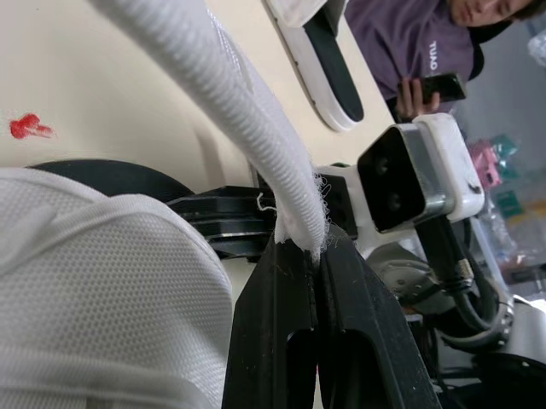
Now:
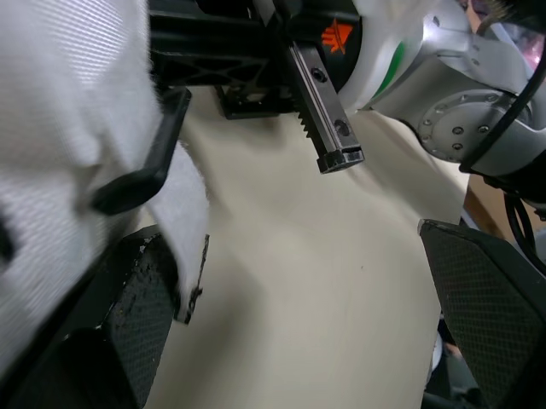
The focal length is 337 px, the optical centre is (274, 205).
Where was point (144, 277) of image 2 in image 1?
on the gripper
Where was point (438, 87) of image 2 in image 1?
[388, 251]
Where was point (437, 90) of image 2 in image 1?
[387, 253]
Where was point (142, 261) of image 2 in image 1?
on the gripper
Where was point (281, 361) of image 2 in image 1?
out of view
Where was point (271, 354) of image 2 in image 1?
out of view
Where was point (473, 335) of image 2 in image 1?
on the gripper
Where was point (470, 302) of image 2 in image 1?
on the gripper
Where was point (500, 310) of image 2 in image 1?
on the gripper
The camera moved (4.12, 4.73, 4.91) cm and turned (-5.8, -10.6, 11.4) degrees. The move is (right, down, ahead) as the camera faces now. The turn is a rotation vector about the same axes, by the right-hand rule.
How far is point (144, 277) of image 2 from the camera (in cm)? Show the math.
Same point in image 1: it moves with the camera, so can't triangulate
Depth by eye ≈ 6.7 cm
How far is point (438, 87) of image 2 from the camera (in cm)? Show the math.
Same point in image 1: (388, 251)
Lens distortion: small
Without the rotation = (388, 251) rotated by (5.8, 10.6, -11.4) degrees = (466, 187)
Shift in y = 187 - 87 = 100 px
Pixels from centre = 187 - 205 = -18 px
Depth = (focal length * move down - pixels from centre * move ahead) / shift = (337 * 4.73 - (-18) * 4.91) / 100 = (1594.01 - (-88.38)) / 100 = 1682.39 / 100 = 16.8 cm
